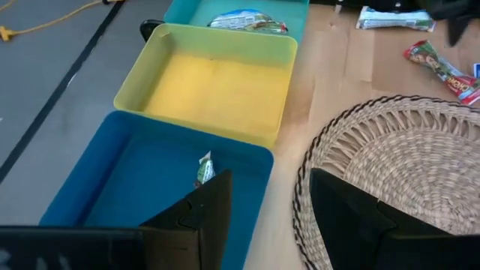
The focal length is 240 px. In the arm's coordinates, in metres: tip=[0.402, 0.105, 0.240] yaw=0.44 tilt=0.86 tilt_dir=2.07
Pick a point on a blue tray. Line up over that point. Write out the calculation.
Blue tray: at (132, 176)
Going straight down, the gripper lands at: (263, 242)
Error right in the image ≈ -0.202 m
Error up in the image ≈ 0.096 m
Image right, in the arm's axes = (cos(yaw), sin(yaw)) = (cos(0.44), sin(0.44)) = (0.905, 0.426)
Image up, in the arm's axes = (-sin(yaw), cos(yaw)) = (-0.426, 0.905)
Move = error right × image right + error up × image up = -0.202 × (0.905, 0.426) + 0.096 × (-0.426, 0.905) = (-0.224, 0.001) m
Target = tip + move = (0.402, 0.105) + (-0.224, 0.001) = (0.178, 0.106) m
Distance to move = √((-0.224)² + 0.001²) = 0.224 m
Already lined up (within 0.02 m)? 0.224 ≥ 0.02, so no
